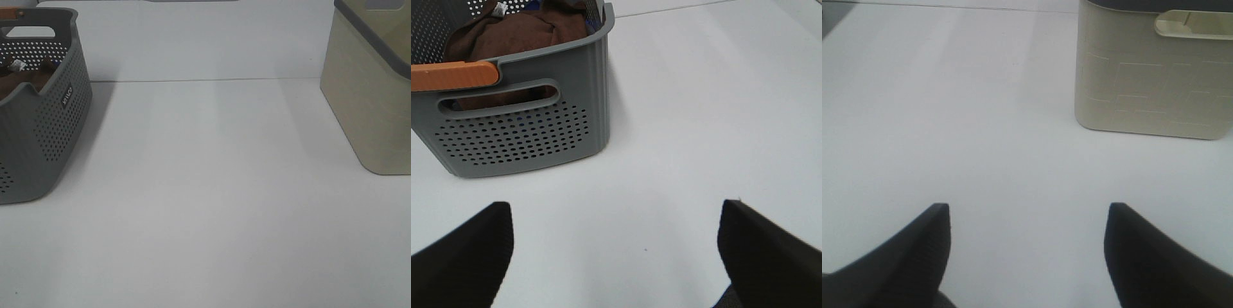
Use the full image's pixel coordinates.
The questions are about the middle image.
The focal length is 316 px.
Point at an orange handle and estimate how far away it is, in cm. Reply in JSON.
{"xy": [452, 75], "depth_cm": 28.0}
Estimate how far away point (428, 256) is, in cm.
7.9
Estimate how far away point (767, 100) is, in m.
0.523
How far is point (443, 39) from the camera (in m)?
0.525
